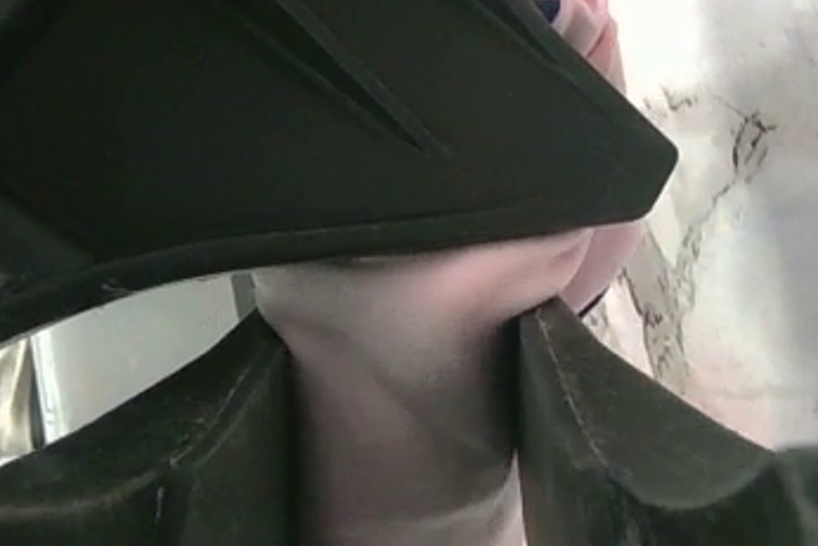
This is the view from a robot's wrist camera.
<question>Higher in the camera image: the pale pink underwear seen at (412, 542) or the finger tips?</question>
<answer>the finger tips</answer>
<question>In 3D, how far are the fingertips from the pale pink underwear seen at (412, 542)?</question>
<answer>around 4.1cm</answer>
